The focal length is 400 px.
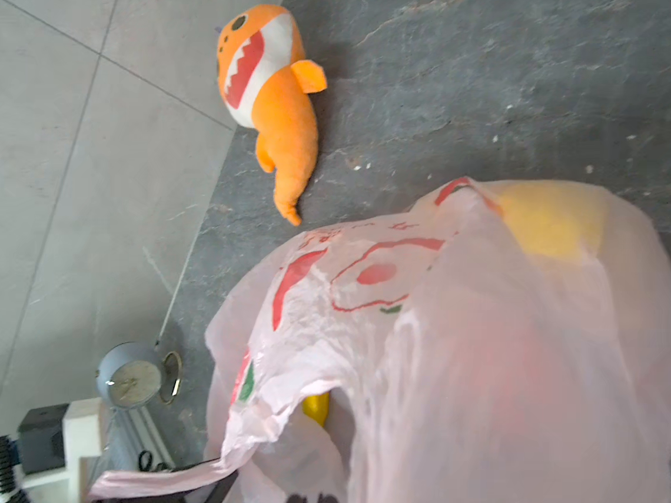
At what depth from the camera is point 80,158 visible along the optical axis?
0.558m

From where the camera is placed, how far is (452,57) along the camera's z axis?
377mm

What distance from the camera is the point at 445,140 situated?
0.362m

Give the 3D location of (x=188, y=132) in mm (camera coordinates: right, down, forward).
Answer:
(-241, -180, 648)

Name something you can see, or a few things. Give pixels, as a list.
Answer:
- lemon (548,226)

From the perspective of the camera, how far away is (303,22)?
1.787 ft

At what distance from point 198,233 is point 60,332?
0.895ft

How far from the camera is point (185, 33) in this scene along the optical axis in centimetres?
60.2

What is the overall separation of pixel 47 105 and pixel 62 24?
0.095m

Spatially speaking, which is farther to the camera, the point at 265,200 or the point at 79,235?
the point at 79,235

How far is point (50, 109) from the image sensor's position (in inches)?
20.46

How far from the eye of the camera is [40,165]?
52.9 centimetres

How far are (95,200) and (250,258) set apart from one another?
274mm

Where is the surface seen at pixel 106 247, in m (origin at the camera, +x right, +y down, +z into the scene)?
(-0.368, -0.005, 0.617)

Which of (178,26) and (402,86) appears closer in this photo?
(402,86)

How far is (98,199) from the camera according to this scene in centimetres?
59.0

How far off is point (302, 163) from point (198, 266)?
26.1cm

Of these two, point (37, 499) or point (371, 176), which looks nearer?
point (37, 499)
